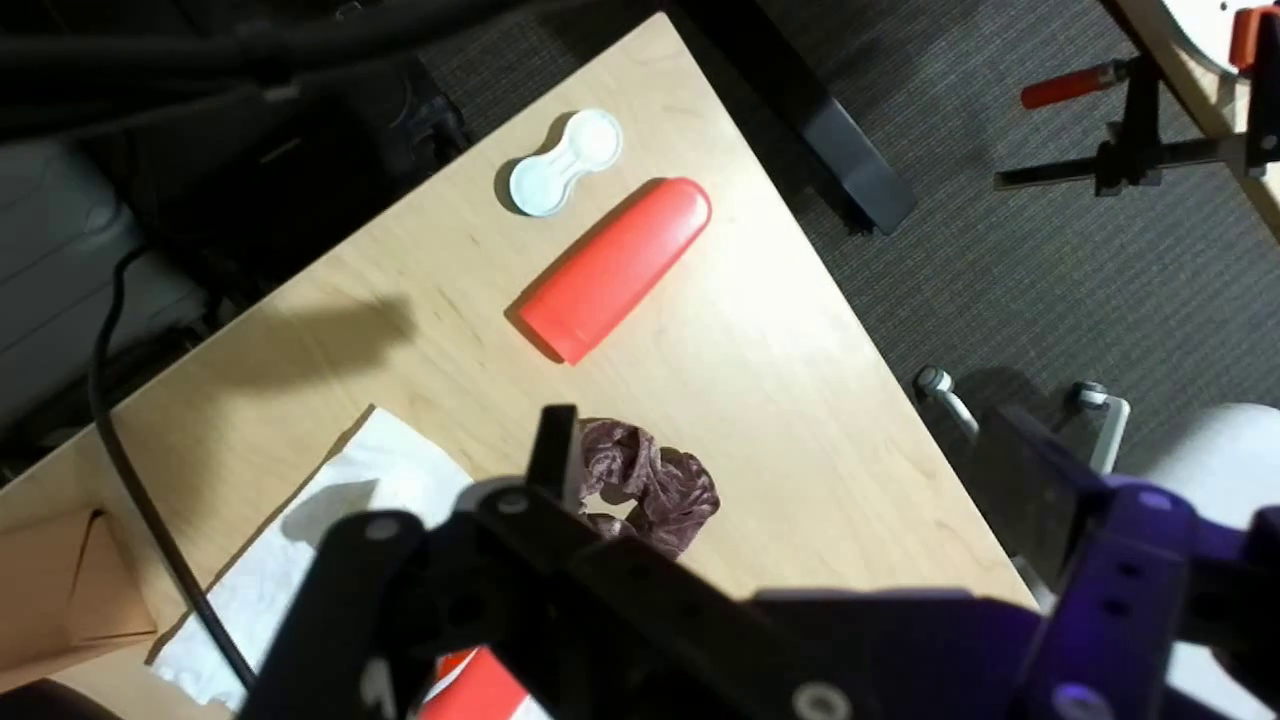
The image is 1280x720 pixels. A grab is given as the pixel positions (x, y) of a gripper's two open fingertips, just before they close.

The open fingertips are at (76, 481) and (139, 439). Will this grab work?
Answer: No

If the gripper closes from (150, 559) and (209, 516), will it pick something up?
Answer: Yes

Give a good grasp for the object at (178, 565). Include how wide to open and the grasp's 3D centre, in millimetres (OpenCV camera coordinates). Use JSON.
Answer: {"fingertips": [[163, 565], [218, 537]], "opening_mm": 29, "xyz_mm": [-227, 95, 368]}

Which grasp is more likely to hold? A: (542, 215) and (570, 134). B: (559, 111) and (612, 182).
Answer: B

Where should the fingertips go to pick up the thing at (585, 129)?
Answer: [[534, 126], [595, 201]]

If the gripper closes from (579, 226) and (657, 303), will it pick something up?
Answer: Yes

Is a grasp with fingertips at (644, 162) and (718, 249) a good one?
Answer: No

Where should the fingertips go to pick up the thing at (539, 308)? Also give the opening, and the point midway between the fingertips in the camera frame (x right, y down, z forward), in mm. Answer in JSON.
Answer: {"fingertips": [[582, 220], [658, 306]], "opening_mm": 62, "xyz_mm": [-12, -53, 393]}

